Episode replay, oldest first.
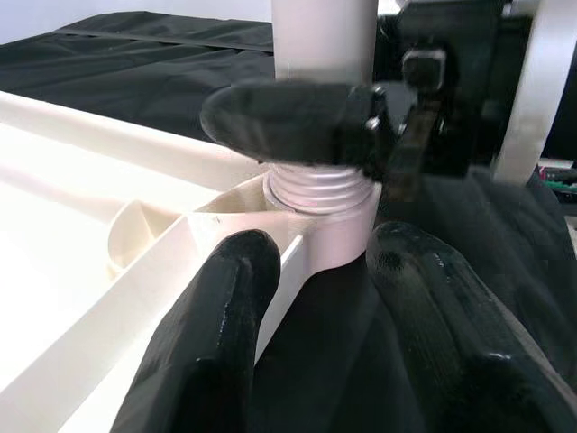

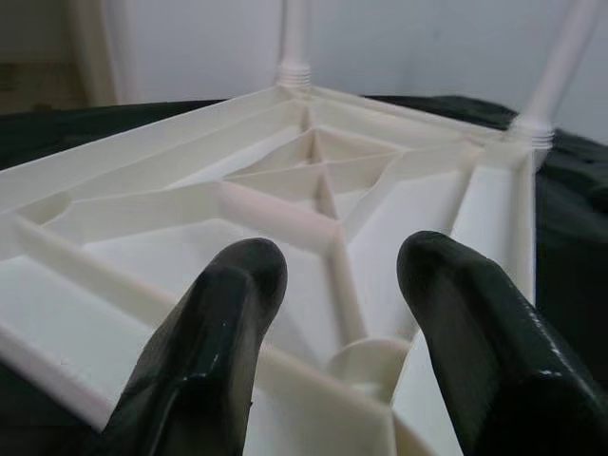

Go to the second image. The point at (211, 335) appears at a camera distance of 0.062m.
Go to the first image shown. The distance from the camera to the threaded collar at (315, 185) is 0.139m.
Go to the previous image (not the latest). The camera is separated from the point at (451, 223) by 0.195m.
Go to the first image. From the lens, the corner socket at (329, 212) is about 0.146m away.
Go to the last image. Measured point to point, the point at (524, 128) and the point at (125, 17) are 0.481m apart.
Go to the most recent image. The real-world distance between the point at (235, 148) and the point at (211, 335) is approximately 0.319m.
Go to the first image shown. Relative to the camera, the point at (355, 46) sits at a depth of 0.113m.
